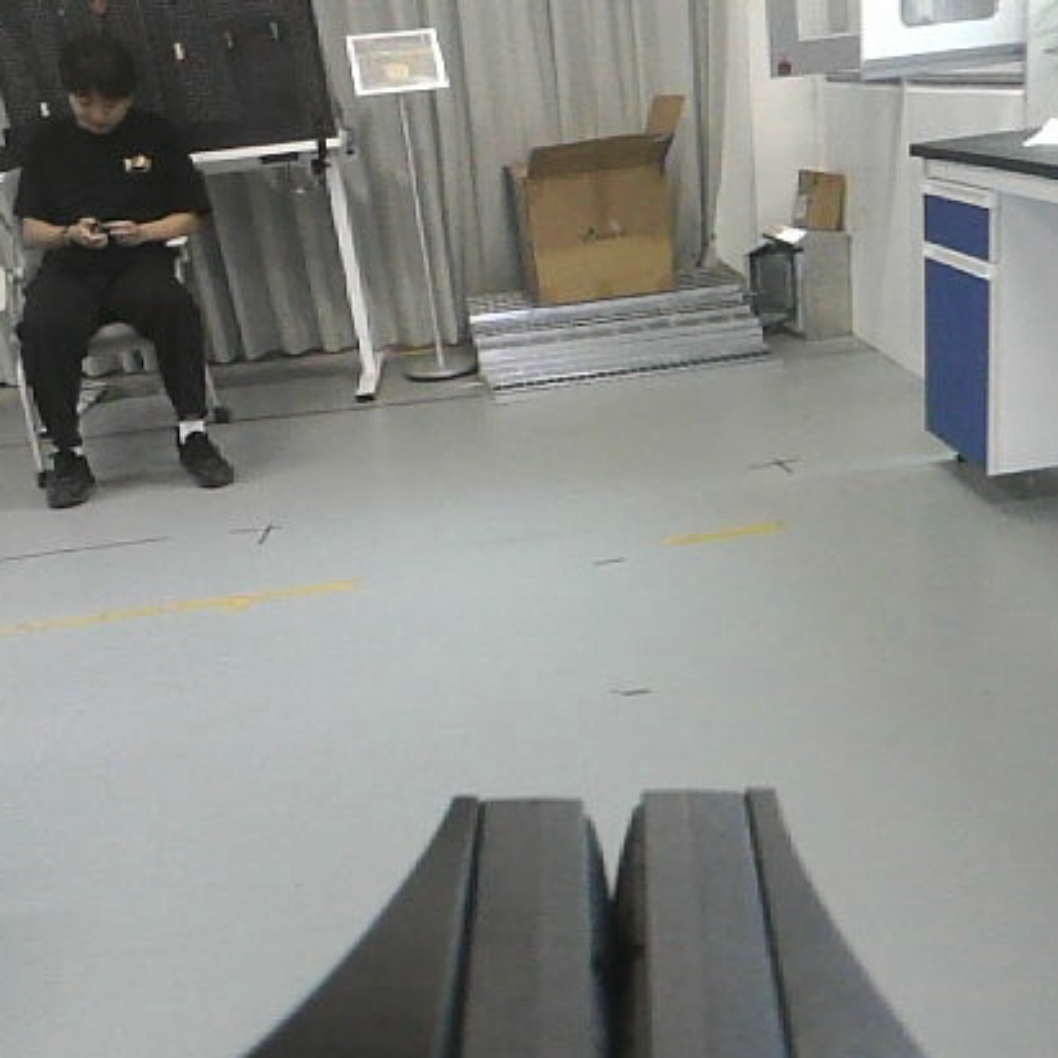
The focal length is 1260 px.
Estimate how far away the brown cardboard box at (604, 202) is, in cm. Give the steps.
Physical span ≈ 52.0 cm
Endpoints: (597, 139), (615, 292)
Apparent span = sqrt((615 - 597)^2 + (292 - 139)^2) = 154 px
Distance from the camera = focal length * physical span / apparent span = 1260 * 52.0 / 154 = 425.5 cm
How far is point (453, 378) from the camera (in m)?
4.469
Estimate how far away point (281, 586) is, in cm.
276.9
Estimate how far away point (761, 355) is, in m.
4.335
